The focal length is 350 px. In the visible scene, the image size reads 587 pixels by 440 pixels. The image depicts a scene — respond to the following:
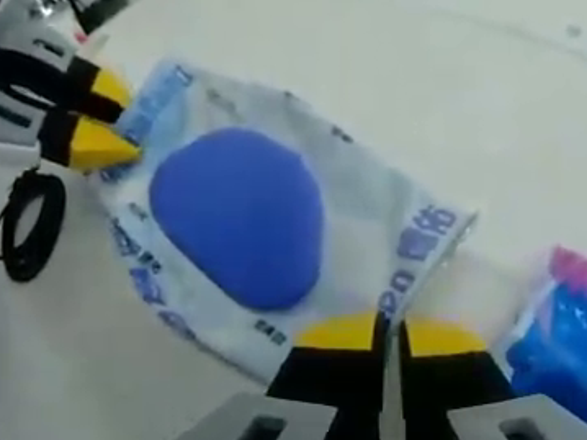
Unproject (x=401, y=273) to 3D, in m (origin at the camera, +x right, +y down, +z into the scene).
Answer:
(0.043, 0.023, 0.136)

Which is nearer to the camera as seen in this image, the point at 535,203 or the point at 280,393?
the point at 280,393

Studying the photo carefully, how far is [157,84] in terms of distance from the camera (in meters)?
0.20

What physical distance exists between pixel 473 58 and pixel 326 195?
0.15 meters

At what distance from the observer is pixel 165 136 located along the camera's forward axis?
0.21 m

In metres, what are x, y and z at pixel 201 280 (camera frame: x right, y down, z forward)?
(-0.048, 0.031, 0.173)

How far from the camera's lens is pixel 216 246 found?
175 mm

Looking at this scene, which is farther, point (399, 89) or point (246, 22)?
point (246, 22)

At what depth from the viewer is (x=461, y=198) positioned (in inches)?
6.17

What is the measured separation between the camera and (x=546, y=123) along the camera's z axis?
0.16 meters

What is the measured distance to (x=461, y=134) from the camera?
17.5 cm

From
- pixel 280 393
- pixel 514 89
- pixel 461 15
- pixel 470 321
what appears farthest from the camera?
pixel 461 15

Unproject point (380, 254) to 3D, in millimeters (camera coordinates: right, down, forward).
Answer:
(37, 15, 147)

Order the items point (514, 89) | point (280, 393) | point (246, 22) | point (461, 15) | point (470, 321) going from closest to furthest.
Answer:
point (280, 393) → point (470, 321) → point (514, 89) → point (461, 15) → point (246, 22)

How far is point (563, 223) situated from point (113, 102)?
263 mm

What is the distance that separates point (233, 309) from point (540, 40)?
0.29m

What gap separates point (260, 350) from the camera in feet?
0.49

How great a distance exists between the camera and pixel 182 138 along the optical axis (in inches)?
8.21

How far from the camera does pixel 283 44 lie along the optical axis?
10.86 inches

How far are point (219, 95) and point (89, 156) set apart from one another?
90 millimetres

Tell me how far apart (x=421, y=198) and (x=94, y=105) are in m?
0.20

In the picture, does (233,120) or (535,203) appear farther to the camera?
(233,120)

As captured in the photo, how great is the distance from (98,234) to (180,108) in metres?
0.11
